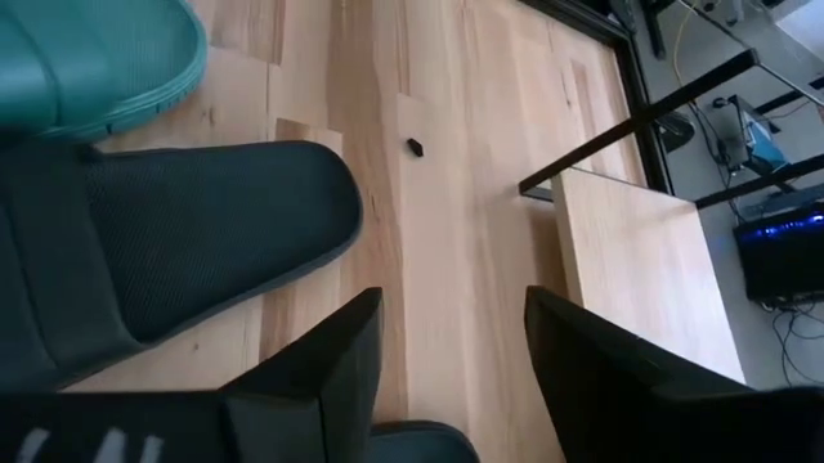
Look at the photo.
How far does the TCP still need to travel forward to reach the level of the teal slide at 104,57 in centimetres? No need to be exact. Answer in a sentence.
The forward distance from the fingertips along the tool axis to the teal slide at 104,57 is 11 cm.

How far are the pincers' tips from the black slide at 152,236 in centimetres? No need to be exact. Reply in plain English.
Straight-line range from the fingertips to the black slide at 152,236: 15 cm.

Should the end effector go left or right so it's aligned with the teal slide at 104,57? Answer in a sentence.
Measured against the claw, the teal slide at 104,57 lies left.

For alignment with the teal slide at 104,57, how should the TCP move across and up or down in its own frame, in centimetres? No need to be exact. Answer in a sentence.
To line the gripper up with the teal slide at 104,57 in its own frame, it should move 15 cm to the left and 6 cm up.

